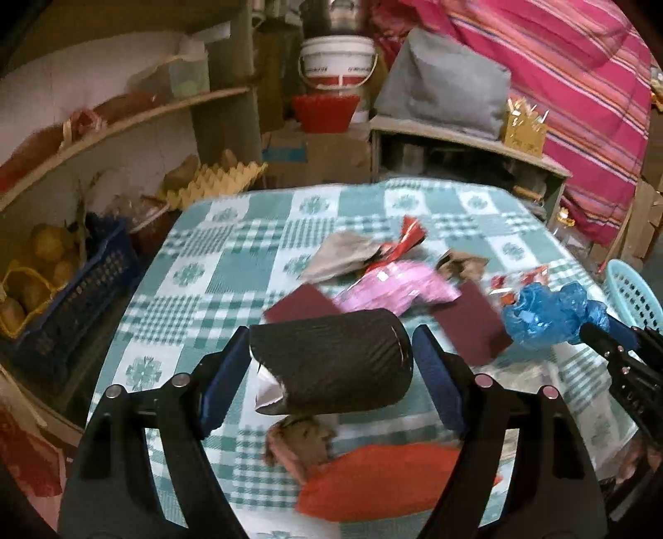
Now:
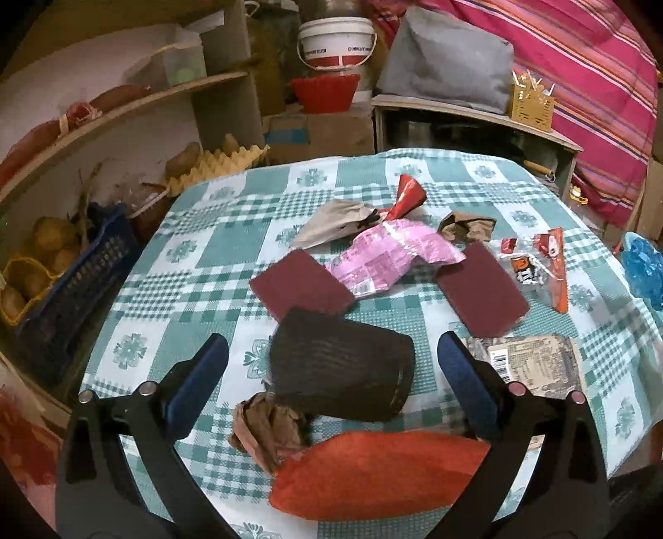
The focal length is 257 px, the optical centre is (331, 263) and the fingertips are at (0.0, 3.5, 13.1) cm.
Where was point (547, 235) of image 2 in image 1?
[534, 273]
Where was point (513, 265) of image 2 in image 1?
[502, 300]
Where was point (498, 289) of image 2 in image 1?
[487, 322]
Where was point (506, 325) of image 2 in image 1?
[493, 354]
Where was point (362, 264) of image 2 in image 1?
[369, 300]
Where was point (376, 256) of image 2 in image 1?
[382, 294]
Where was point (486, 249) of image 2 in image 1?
[478, 286]
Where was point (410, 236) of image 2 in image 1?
[413, 277]
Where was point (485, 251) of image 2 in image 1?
[477, 287]
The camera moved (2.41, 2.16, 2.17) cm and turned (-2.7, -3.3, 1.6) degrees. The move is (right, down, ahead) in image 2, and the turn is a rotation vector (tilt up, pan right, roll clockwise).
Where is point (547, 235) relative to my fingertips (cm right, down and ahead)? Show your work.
Same point in image 1: (534, 273)
Lens distortion: too large to triangulate
Estimated depth ≈ 16.9 cm
Right of the camera ≈ 19.6 cm
Down from the camera ≈ -2.6 cm
Offset = (right, down, depth) − fingertips = (19.6, -2.6, 16.9) − (0.0, 3.5, 13.1) = (19.6, -6.1, 3.8) cm
Between the fingers? no
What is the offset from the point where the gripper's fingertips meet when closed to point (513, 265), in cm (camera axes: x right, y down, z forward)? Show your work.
Same point in image 1: (502, 300)
Lens distortion: too large to triangulate
Estimated depth ≈ 19.6 cm
Right of the camera ≈ 17.1 cm
Down from the camera ≈ 0.1 cm
Offset = (right, down, depth) − fingertips = (17.1, 0.1, 19.6) − (0.0, 3.5, 13.1) = (17.1, -3.4, 6.5) cm
Between the fingers? no
